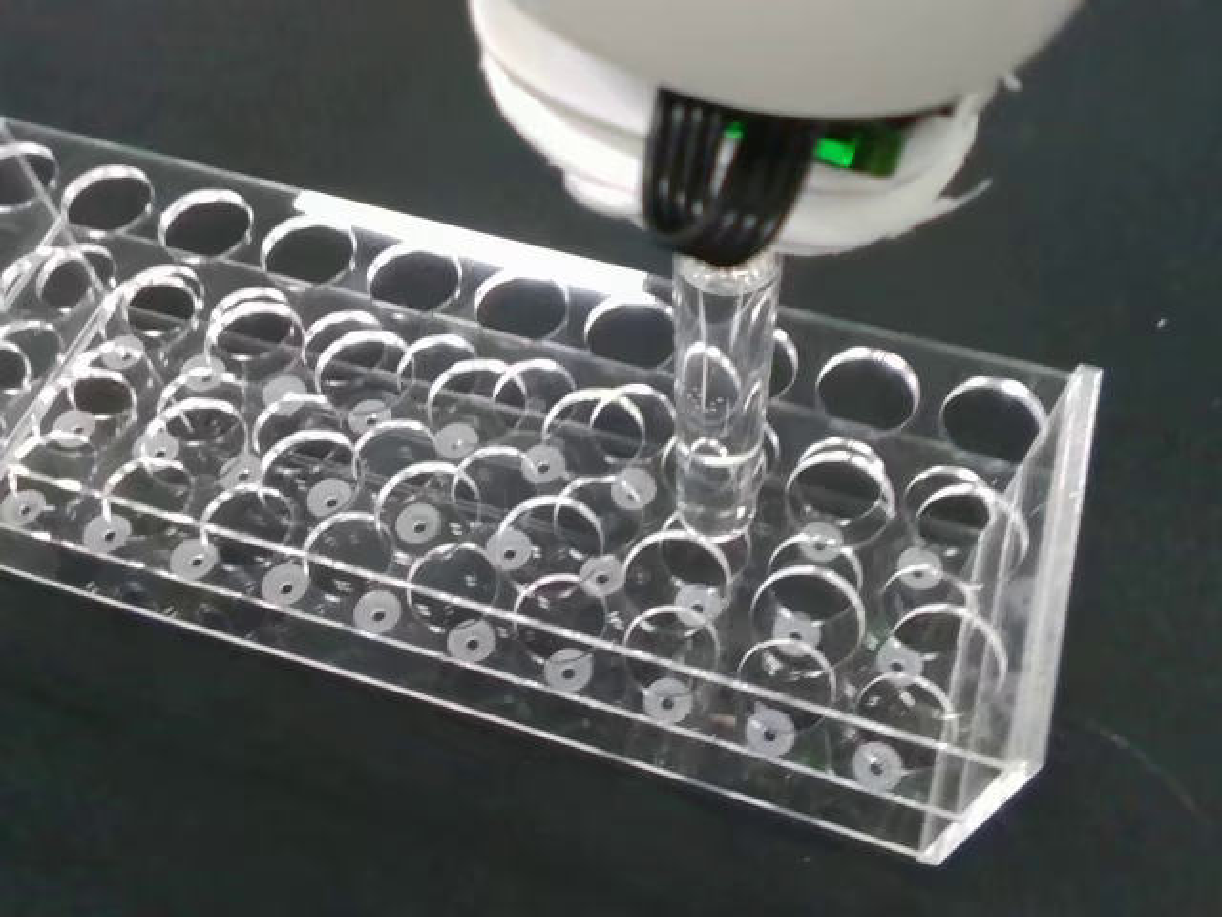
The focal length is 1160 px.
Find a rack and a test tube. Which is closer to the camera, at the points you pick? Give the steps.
Rack: pixel (573, 572), depth ~ 26.3 cm
Test tube: pixel (722, 419), depth ~ 19.8 cm
Compare the depths: 19.8 < 26.3
Closer to the camera: test tube
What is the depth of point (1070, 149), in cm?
35.2
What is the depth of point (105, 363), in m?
0.27
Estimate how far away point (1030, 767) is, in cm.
19.0
